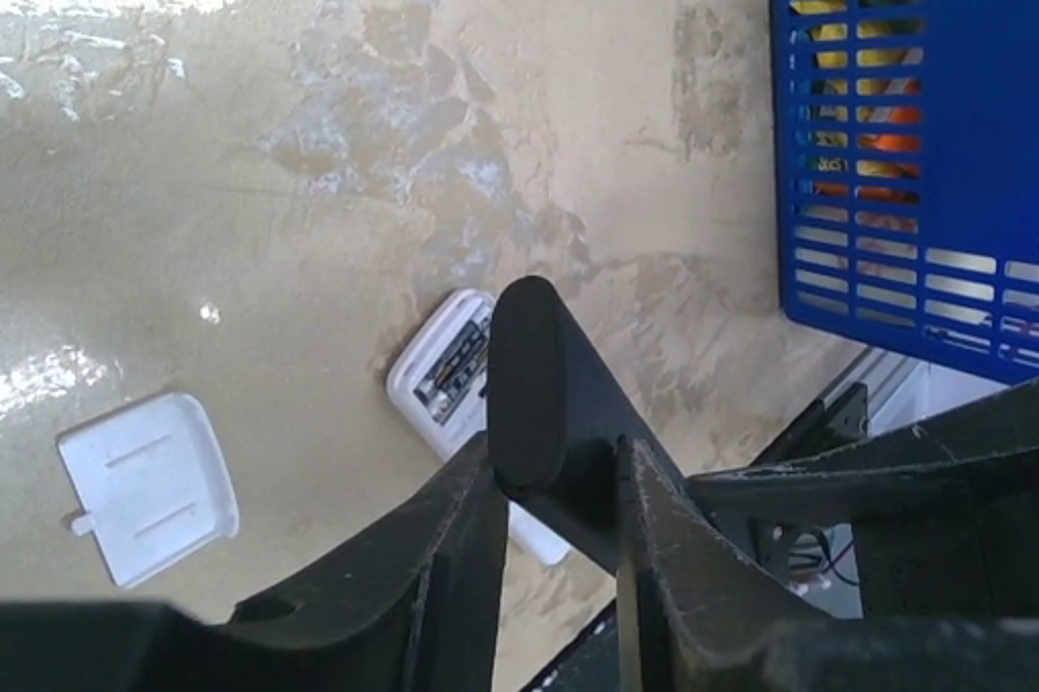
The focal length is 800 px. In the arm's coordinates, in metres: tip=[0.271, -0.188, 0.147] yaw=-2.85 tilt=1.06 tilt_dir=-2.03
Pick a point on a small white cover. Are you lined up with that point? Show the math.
Small white cover: at (147, 470)
Where the gripper would land if it went straight down: (559, 446)
Gap right in the image ≈ -0.020 m
Gap up in the image ≈ -0.032 m
Image right, in the arm's axes = (cos(yaw), sin(yaw)) = (cos(-2.85), sin(-2.85)) = (-0.958, -0.287)
Image up, in the arm's axes = (-sin(yaw), cos(yaw)) = (0.287, -0.958)
Move = gap right × image right + gap up × image up = -0.020 × (-0.958, -0.287) + (-0.032) × (0.287, -0.958) = (0.010, 0.036) m
Target = tip + move = (0.271, -0.188) + (0.010, 0.036) = (0.281, -0.152) m
Distance to move = √(0.010² + 0.036²) = 0.037 m
Lined up (within 0.02 m)? 0.037 ≥ 0.02, so no
